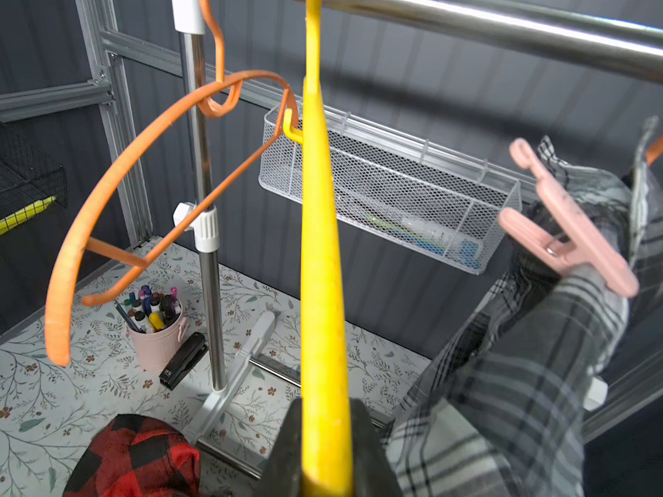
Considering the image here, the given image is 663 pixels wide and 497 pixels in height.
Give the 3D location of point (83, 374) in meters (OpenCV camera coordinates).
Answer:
(-0.469, 0.222, 0.579)

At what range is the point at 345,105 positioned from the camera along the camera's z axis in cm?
51.9

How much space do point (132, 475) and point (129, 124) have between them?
0.670m

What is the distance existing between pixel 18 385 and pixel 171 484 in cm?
39.5

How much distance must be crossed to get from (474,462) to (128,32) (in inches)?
32.20

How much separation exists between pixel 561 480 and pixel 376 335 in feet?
2.222

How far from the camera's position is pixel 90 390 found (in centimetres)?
56.2

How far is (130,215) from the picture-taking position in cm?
83.3

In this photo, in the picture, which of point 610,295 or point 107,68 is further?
point 107,68

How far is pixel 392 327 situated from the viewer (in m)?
0.750

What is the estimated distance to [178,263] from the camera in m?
0.827

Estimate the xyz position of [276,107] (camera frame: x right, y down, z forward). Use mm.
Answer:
(-92, -220, 506)

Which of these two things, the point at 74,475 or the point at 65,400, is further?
the point at 65,400

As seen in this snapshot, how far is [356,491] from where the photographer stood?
6.7cm

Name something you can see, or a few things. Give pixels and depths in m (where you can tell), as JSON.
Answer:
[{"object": "empty orange hanger", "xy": [136, 166]}, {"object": "yellow hanger", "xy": [318, 259]}, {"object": "grey plaid shirt", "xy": [522, 376], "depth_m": 0.119}, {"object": "rail", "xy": [522, 30], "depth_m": 0.169}, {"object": "pink clothespin", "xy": [588, 238], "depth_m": 0.138}]

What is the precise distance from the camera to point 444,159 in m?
0.489

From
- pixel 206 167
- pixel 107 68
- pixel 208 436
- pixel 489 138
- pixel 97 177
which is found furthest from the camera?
pixel 97 177

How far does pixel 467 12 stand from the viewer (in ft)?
0.568
